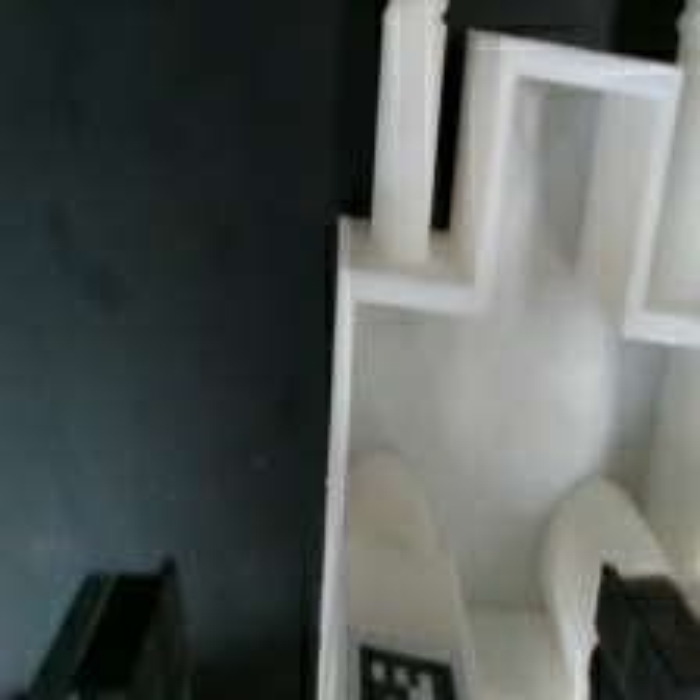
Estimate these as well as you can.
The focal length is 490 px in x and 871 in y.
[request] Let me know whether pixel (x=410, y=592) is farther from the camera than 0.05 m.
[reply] yes
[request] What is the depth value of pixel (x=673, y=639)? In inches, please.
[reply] 2.8 in
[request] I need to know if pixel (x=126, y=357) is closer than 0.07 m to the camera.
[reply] no
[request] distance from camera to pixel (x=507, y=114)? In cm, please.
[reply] 10.6 cm
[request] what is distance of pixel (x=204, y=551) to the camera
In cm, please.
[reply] 15.8 cm
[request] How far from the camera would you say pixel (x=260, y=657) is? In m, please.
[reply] 0.167 m
